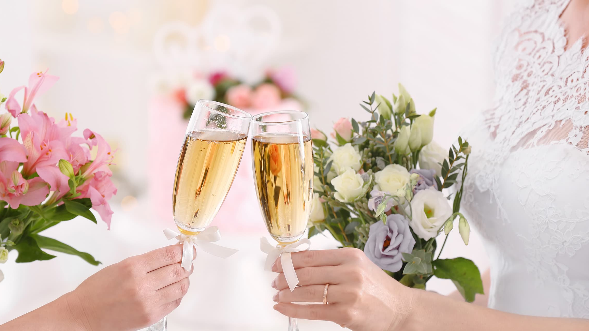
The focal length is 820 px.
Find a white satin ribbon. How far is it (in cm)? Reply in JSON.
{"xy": [200, 243], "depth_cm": 72.7}
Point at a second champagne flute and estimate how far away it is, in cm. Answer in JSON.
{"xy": [285, 213], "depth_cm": 70.0}
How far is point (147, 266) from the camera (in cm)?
68.4
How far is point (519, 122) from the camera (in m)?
0.81
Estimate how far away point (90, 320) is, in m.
0.69
